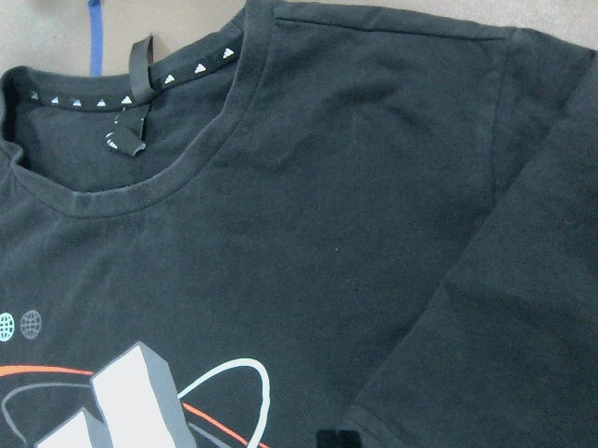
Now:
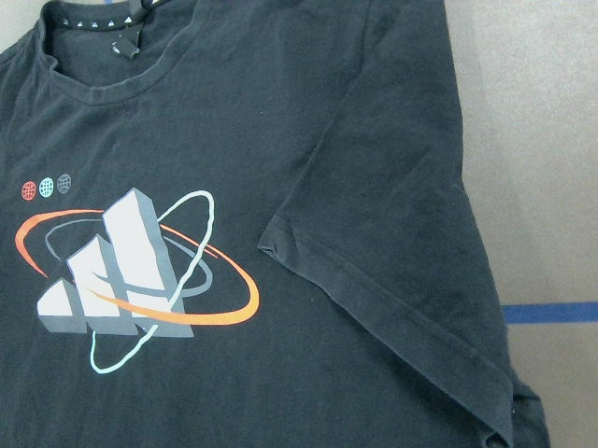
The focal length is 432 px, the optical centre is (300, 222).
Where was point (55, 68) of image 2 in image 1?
[19, 161]
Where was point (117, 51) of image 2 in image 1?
[113, 146]
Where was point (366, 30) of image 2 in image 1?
[494, 144]
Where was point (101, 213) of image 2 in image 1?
[89, 375]
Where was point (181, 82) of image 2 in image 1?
[210, 194]
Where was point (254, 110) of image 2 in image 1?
[326, 245]
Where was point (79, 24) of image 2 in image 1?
[55, 100]
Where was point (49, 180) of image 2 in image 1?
[9, 317]
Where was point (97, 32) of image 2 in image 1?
[81, 112]
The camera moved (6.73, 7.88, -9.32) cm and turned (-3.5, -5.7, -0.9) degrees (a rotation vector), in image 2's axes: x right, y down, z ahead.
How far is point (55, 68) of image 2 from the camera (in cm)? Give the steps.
Match in image 1: (19, 161)
Lens distortion: small
With the camera's turn undone = (19, 161) rotated by (3.5, 5.7, 0.9) degrees = (75, 134)
Parallax in y = 134 - 68 = 66 px
Pixels from centre = 134 - 222 = -88 px
Depth = (focal length * move down - pixels from centre * move ahead) / parallax = (432 * 7.88 - (-88) * (-9.32)) / 66 = (3404.16 - 820.16) / 66 = 2584 / 66 = 39.2 cm
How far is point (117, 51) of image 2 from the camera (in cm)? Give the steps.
Match in image 1: (113, 146)
Lens distortion: small
With the camera's turn undone = (113, 146) rotated by (3.5, 5.7, 0.9) degrees = (161, 119)
Parallax in y = 119 - 51 = 68 px
Pixels from centre = 119 - 222 = -103 px
Depth = (focal length * move down - pixels from centre * move ahead) / parallax = (432 * 7.88 - (-103) * (-9.32)) / 68 = (3404.16 - 959.96) / 68 = 2444.2 / 68 = 35.9 cm
